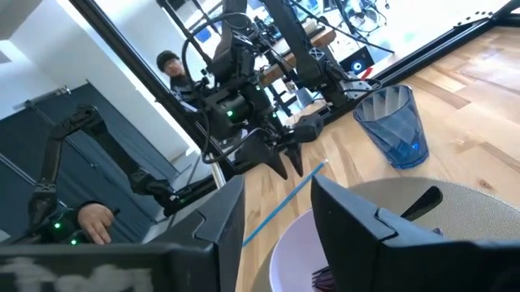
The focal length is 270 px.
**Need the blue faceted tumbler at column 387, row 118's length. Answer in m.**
Roughly 0.131 m.

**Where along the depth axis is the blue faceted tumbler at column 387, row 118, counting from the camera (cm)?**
Roughly 37.1 cm.

